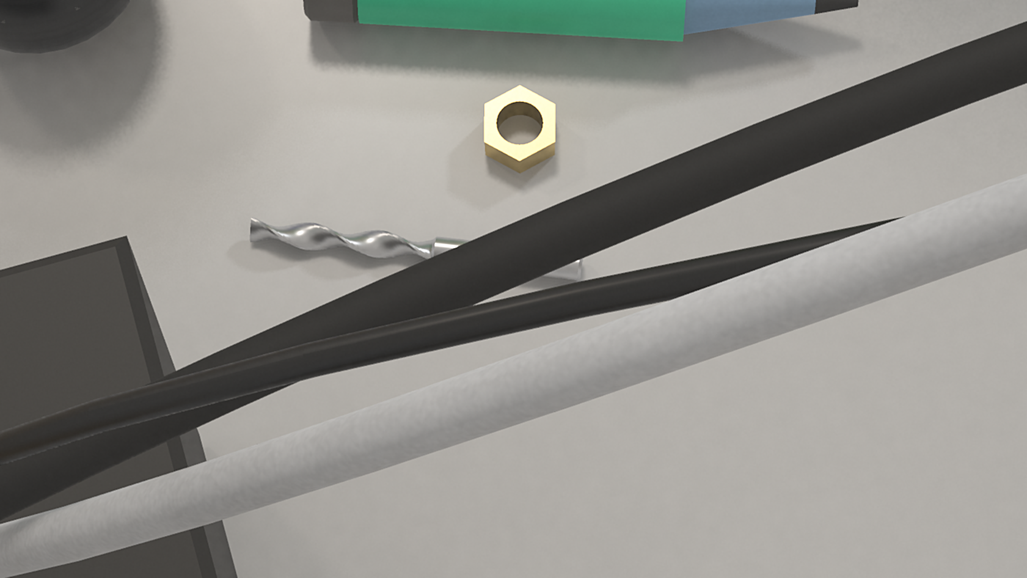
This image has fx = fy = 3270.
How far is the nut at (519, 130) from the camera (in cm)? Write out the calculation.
Physical size ~ 1.6 cm
Opposite edges: (519, 86), (519, 173)
Size in the image = 173 - 86 = 87 px
Distance from the camera = focal length * physical size / size in the image = 3270 * 1.6 / 87 = 60.1 cm
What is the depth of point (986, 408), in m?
0.586
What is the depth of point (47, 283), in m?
0.482
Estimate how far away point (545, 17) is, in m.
0.598
